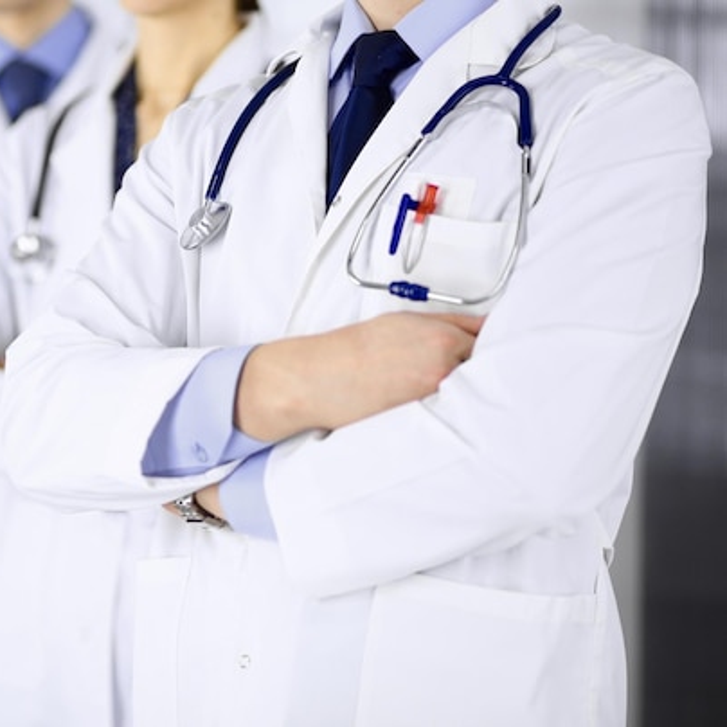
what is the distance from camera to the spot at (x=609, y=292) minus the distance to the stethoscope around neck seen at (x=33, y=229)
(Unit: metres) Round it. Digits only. -0.7
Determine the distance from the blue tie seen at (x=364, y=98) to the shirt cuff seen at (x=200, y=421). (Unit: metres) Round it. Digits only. 0.3
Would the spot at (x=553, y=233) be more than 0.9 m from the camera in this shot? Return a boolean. true
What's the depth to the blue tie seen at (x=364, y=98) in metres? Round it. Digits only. 1.8
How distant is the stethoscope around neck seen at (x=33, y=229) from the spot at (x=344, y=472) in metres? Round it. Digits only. 0.8
